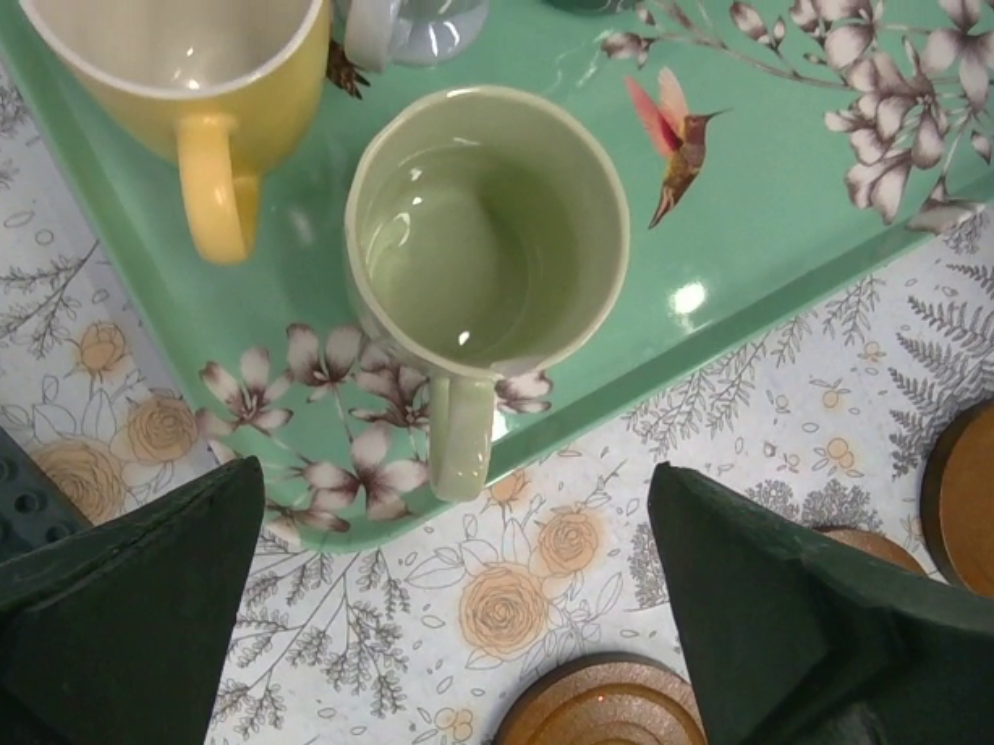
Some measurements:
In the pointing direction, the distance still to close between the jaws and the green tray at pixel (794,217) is 193 mm.
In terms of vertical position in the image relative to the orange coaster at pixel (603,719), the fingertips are further up.
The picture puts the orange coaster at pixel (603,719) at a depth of 300 mm.
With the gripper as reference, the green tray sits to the right.
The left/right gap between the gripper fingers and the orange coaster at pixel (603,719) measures 61 mm to the right.
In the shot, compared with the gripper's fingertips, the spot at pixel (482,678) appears lower.
